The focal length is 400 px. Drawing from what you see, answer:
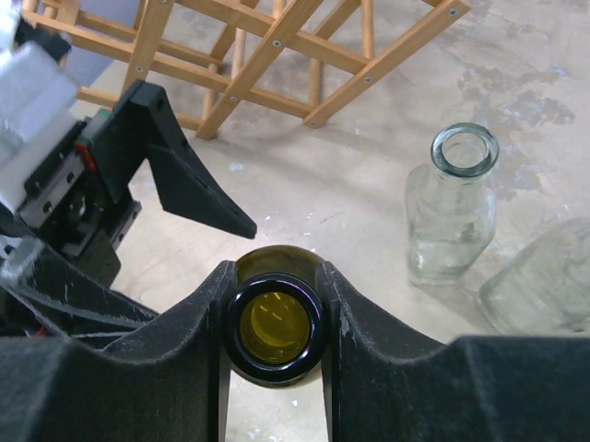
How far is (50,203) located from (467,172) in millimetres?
201

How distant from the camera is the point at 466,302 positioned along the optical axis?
405 mm

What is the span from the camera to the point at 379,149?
0.480 meters

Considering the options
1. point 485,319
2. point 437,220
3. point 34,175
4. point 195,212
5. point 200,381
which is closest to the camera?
point 200,381

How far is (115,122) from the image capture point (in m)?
0.219

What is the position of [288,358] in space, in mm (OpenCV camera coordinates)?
(-2, 40, 115)

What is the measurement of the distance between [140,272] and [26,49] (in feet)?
1.337

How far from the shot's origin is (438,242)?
0.891 ft

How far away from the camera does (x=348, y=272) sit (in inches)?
17.56

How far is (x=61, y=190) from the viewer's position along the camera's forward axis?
0.652 feet

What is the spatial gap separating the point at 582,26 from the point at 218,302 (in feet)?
1.807

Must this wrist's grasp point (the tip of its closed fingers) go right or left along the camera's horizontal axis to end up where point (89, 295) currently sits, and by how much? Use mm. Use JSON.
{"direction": "left", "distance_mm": 95}

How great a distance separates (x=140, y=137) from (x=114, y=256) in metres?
0.078

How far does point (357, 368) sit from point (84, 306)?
16.5cm

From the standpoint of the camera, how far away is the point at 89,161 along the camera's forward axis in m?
0.209

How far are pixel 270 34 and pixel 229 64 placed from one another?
238 mm

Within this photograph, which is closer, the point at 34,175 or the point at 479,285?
the point at 34,175

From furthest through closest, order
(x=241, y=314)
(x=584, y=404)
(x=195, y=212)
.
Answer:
1. (x=195, y=212)
2. (x=241, y=314)
3. (x=584, y=404)

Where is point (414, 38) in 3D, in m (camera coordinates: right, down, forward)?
(0.105, -0.161, 0.358)

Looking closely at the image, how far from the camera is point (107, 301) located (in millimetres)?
201

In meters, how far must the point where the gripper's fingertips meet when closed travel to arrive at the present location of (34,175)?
0.124

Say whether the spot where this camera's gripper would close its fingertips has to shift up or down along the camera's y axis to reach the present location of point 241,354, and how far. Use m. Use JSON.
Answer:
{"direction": "down", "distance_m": 0.021}

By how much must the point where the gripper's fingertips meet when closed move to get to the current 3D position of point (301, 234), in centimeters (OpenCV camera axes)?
(1.5, -0.2, 32.5)

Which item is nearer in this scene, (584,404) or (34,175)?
(584,404)

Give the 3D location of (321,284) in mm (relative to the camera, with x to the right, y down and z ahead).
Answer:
(8, 20, 127)

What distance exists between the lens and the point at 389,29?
1.735 feet

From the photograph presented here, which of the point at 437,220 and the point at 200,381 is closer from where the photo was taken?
the point at 200,381
